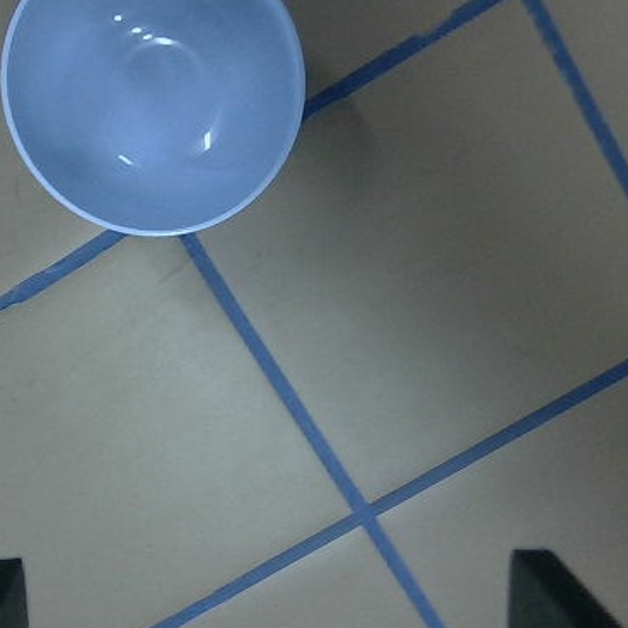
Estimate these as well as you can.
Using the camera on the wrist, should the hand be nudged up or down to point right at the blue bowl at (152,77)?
up
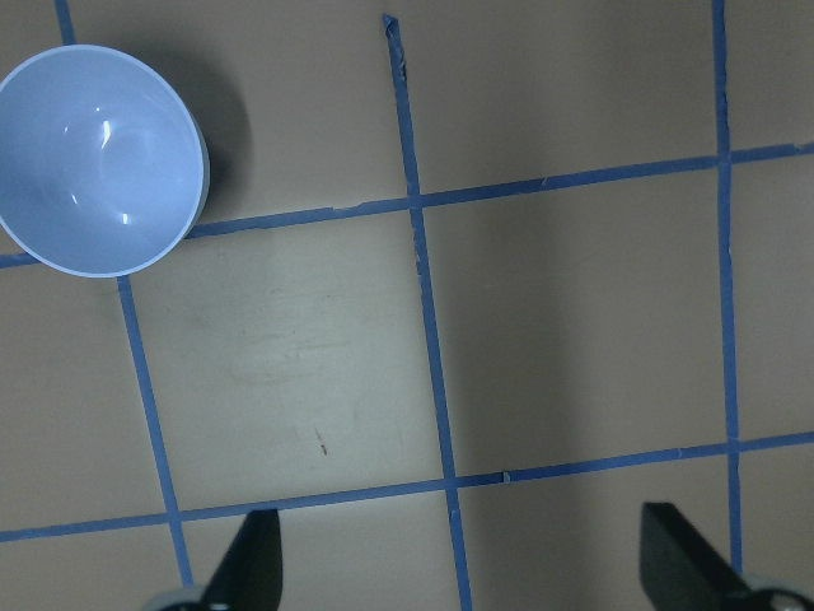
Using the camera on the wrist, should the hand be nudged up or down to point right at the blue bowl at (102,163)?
up
